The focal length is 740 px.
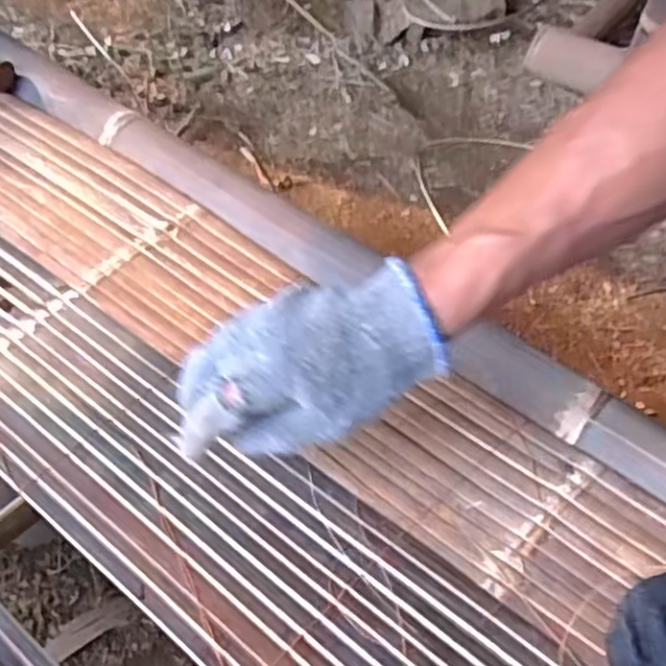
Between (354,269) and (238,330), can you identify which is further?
(354,269)

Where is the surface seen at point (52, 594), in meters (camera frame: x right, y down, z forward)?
(-0.312, 0.289, 0.759)

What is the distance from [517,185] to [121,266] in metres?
0.352

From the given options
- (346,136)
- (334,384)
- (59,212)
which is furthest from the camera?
(346,136)

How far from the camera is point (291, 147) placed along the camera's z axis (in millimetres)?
1290

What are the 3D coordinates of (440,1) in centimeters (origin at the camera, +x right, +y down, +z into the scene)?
(19.2, -60.9, 152.5)

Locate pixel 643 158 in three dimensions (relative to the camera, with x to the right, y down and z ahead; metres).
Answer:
(0.146, -0.080, 0.389)

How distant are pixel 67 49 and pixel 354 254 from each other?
1.078 metres

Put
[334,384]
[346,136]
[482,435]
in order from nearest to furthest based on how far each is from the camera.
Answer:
[334,384], [482,435], [346,136]

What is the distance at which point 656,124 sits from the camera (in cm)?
38.5

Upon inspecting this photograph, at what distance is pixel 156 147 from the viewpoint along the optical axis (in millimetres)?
727

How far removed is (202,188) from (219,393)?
0.336m

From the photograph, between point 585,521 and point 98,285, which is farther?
point 98,285

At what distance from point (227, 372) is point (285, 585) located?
0.145m

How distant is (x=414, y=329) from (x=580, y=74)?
1.091 metres

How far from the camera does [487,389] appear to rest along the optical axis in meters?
0.569

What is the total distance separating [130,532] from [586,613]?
0.288m

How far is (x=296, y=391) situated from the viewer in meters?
0.395

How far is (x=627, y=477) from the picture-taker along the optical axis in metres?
0.528

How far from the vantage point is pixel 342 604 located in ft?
1.434

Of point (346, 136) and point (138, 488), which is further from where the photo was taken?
point (346, 136)

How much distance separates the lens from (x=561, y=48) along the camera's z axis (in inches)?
53.41

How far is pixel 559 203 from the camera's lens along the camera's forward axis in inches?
15.58
